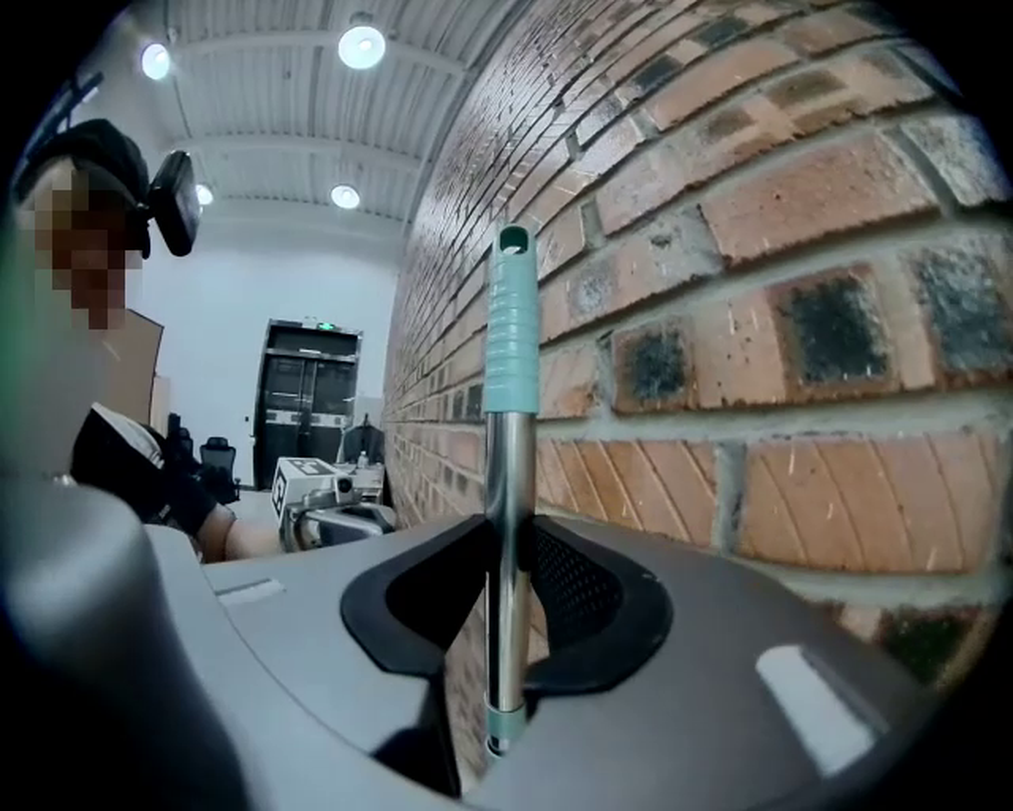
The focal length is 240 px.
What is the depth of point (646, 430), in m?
0.112
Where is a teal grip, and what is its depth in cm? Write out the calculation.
Location: (515, 330)
Edge pixels: (489, 319), (538, 319)
Size in pixels = 538 − 489 = 49 px
Physical size ≈ 2.3 cm
Depth = focal length × physical size / size in pixels = 240 × 2.3 / 49 = 11.3 cm
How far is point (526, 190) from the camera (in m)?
0.231
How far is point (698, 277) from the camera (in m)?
0.089
